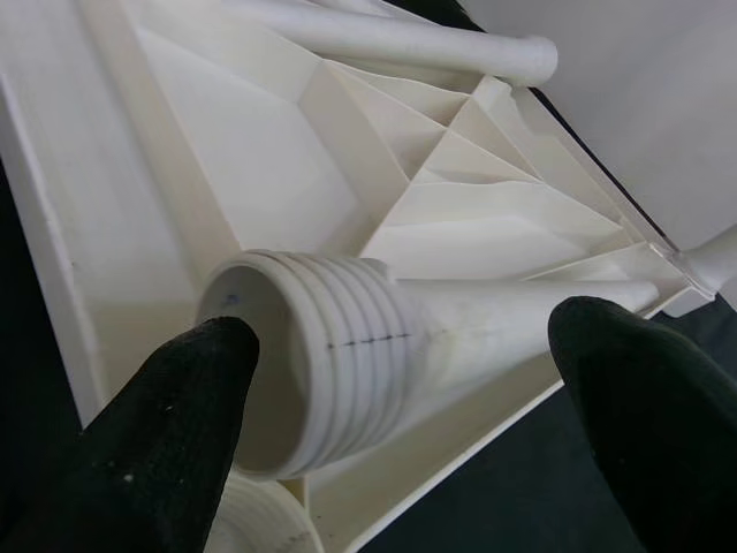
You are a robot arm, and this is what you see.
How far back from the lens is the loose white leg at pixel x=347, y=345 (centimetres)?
9.2cm
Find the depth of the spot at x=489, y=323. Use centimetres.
14.5cm
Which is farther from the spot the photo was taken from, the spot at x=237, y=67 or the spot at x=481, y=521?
the spot at x=237, y=67
